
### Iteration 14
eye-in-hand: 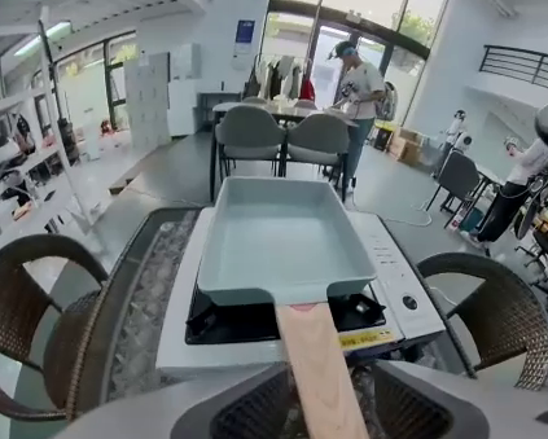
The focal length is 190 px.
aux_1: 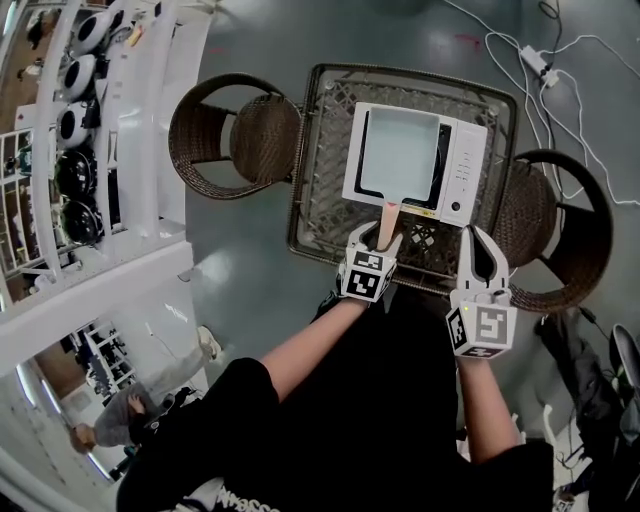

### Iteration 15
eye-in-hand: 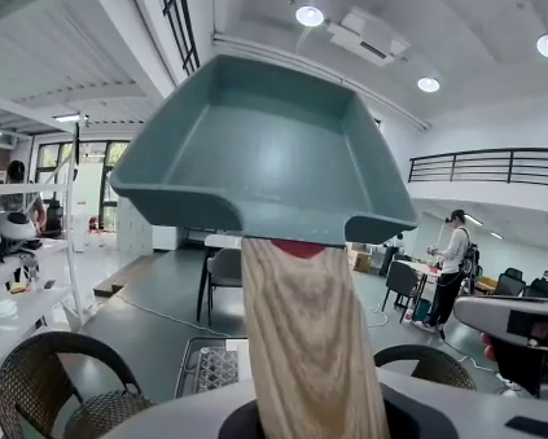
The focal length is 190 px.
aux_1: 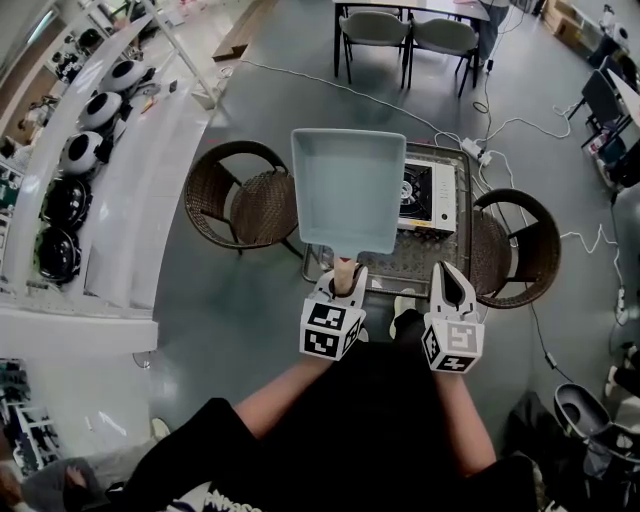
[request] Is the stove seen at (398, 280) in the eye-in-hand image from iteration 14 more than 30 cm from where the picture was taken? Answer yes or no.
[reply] no
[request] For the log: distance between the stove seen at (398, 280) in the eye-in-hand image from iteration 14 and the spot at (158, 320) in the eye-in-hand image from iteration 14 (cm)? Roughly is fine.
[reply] Estimated: 38 cm.
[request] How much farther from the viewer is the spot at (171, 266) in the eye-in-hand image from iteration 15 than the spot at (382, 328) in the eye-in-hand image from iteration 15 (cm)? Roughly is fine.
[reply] Approximately 145 cm.
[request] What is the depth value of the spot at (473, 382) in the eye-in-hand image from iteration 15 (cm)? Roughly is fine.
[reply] Around 32 cm.
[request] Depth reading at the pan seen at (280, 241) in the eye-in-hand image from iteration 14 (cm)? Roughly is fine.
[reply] It's about 25 cm away.
